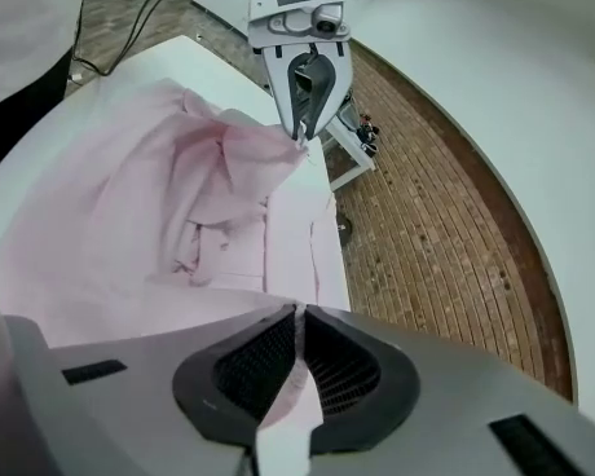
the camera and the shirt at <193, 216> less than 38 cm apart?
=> Yes
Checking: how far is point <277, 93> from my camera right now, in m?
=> ~0.167 m
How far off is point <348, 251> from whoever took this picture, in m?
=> ~1.536 m
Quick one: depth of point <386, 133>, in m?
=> ~1.496 m
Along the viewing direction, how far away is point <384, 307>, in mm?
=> ~1221 mm
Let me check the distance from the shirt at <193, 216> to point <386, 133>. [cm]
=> ~180.9 cm
